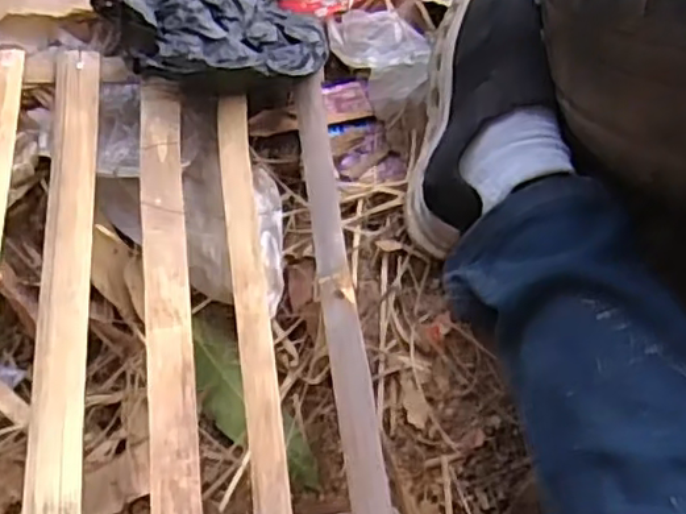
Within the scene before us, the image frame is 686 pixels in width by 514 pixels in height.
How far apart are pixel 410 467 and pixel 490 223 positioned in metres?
0.200

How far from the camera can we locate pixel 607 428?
1.712 feet

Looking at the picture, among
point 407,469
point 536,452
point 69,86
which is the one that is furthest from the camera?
point 69,86

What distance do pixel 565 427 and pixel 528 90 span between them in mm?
298

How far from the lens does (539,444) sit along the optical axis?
57.3 cm

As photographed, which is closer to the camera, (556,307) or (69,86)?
(556,307)

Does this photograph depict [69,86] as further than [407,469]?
Yes

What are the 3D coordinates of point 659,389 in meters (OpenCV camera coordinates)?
(0.200, 0.084, 0.532)

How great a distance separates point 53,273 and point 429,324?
301 mm

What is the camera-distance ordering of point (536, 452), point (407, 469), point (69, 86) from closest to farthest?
1. point (536, 452)
2. point (407, 469)
3. point (69, 86)

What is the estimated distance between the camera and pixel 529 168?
0.650 metres

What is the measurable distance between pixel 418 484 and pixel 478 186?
0.778 ft

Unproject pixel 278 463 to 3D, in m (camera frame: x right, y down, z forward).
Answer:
(-0.044, 0.138, 0.556)

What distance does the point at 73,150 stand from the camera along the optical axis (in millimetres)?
682

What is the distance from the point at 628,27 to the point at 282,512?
15.47 inches

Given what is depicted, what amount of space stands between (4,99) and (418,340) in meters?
0.414

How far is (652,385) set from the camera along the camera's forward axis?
534 mm

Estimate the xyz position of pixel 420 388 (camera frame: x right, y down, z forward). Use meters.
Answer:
(0.061, 0.103, 0.652)

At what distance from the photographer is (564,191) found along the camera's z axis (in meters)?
0.634

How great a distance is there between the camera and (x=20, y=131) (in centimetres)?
71.5

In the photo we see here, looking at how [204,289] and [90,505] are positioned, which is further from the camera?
[204,289]

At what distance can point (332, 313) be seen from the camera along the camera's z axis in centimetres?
62.9

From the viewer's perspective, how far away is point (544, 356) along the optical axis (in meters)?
0.579
